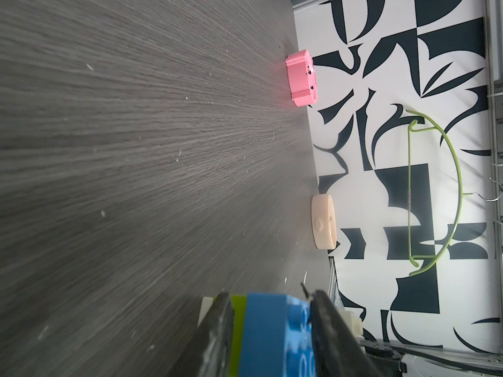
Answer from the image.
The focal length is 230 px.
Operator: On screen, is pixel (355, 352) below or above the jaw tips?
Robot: below
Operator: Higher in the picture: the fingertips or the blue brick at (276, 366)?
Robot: the fingertips
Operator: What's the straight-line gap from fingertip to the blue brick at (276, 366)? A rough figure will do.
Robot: 2 centimeters
